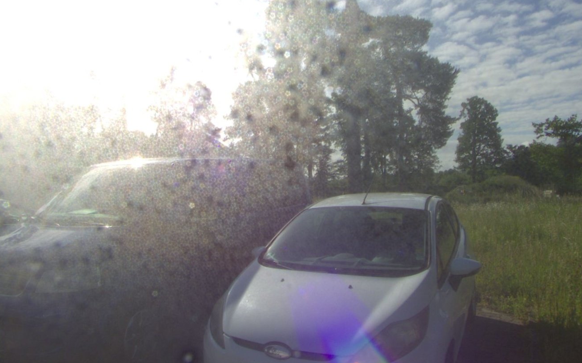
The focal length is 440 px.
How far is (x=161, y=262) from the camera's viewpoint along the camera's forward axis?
3874 mm

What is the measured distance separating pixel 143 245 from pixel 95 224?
48 centimetres

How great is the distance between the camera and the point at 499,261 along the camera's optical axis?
24.3 feet

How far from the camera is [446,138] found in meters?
44.5

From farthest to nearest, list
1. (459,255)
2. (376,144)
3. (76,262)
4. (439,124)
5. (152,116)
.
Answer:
(152,116)
(376,144)
(439,124)
(459,255)
(76,262)

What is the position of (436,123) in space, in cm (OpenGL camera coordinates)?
(1416, 543, -4451)

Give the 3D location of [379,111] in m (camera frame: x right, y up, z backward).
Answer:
(10.01, 7.71, -51.34)

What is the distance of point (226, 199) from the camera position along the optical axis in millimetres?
4907

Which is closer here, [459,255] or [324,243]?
[459,255]

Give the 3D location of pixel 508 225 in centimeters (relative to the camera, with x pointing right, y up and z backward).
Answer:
(494, -99, -1041)

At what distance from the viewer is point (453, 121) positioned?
45.2m

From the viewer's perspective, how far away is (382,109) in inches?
1765

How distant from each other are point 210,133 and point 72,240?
191ft

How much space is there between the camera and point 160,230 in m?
3.87

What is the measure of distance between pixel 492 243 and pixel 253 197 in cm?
650

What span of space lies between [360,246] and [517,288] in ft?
8.25

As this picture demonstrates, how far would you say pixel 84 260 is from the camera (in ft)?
10.7

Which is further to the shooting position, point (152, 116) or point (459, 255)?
point (152, 116)

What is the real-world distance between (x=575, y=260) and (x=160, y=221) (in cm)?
567

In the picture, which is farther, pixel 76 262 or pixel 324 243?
pixel 324 243

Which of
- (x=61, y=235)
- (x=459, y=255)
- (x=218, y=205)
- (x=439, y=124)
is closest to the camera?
(x=61, y=235)

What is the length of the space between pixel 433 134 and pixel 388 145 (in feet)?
31.1

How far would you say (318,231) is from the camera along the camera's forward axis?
15.7 feet
